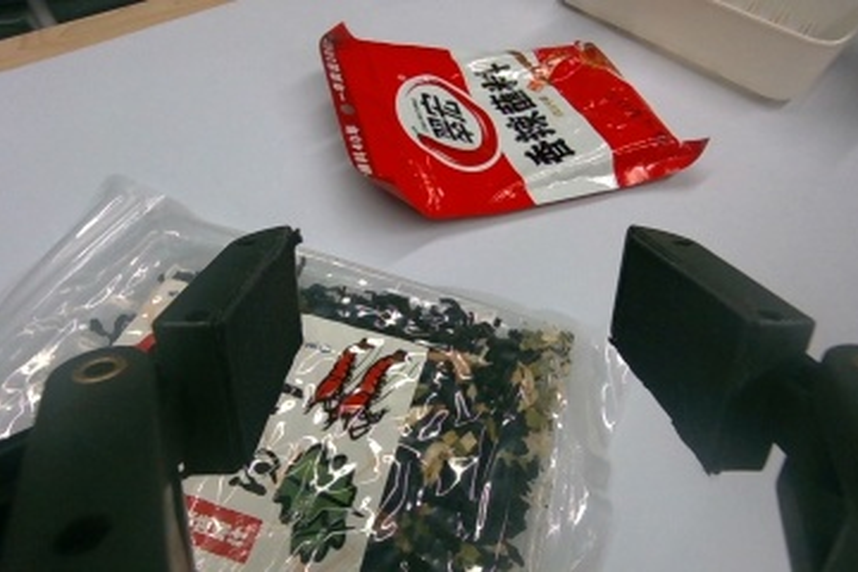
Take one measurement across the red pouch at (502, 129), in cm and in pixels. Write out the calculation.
Actual size ~ 22.3 cm
Opposite edges: (340, 117), (704, 145)
Apparent size = sqrt((704 - 340)**2 + (145 - 117)**2) = 365 px
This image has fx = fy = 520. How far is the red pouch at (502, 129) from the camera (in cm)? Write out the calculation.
Depth = focal length * actual size / apparent size = 520 * 22.3 / 365 = 31.8 cm
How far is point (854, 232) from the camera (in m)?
0.313
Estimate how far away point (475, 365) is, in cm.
21.5
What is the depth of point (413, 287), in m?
0.244
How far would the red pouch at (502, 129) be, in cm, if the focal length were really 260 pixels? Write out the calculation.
Depth = focal length * actual size / apparent size = 260 * 22.3 / 365 = 15.9 cm
